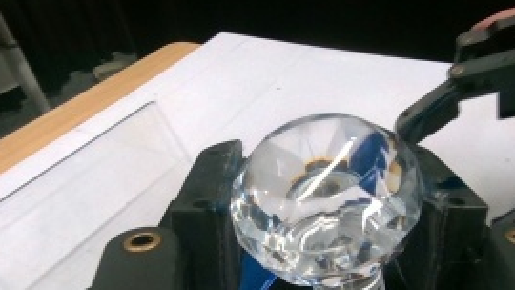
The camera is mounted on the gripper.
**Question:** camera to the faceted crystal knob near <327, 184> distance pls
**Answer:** 3.3 in

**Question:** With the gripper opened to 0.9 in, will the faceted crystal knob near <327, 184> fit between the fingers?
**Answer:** no

